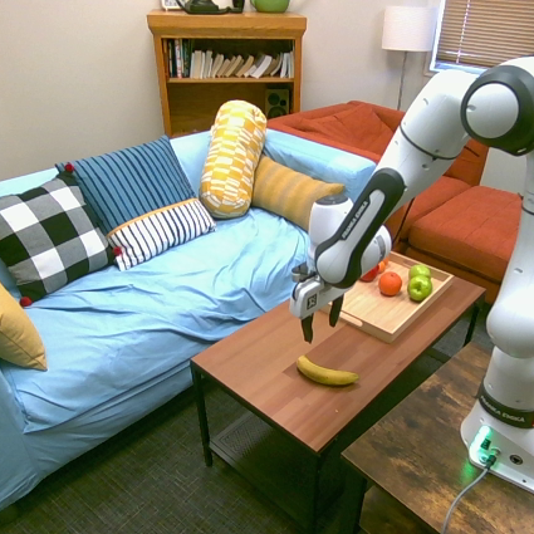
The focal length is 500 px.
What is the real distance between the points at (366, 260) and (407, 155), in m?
0.218
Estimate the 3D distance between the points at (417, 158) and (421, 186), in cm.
5.3
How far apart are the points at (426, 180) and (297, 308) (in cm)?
39.5
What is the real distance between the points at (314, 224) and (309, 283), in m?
0.133
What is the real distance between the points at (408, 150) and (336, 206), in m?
0.221
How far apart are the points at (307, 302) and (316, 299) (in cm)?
3.0
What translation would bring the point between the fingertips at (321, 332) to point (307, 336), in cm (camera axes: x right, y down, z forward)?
-3.5, 0.7, -3.7
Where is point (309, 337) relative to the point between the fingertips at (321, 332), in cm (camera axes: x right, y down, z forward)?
-2.9, 0.9, -4.2
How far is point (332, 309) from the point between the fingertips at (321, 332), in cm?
6.2
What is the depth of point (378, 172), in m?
0.830
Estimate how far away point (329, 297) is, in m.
1.145
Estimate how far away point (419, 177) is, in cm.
82.3
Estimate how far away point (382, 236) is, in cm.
99.0
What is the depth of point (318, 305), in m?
1.124
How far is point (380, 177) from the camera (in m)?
0.827
